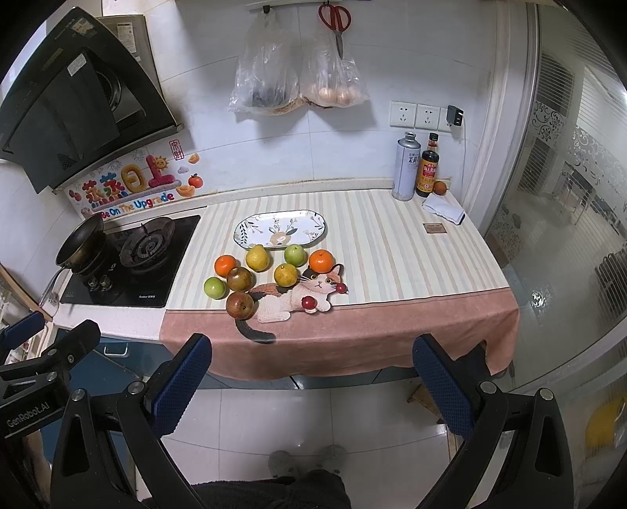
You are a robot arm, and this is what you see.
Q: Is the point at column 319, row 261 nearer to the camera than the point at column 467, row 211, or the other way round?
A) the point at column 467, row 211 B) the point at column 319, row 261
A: B) the point at column 319, row 261
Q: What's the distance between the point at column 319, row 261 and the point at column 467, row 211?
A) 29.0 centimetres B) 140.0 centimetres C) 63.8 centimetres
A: C) 63.8 centimetres
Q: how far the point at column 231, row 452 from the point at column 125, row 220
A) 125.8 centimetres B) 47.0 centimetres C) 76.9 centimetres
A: A) 125.8 centimetres
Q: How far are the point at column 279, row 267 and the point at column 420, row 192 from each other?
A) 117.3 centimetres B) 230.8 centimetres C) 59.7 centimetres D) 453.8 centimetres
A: C) 59.7 centimetres
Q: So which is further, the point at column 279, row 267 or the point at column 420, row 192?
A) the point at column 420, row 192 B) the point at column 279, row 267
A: A) the point at column 420, row 192
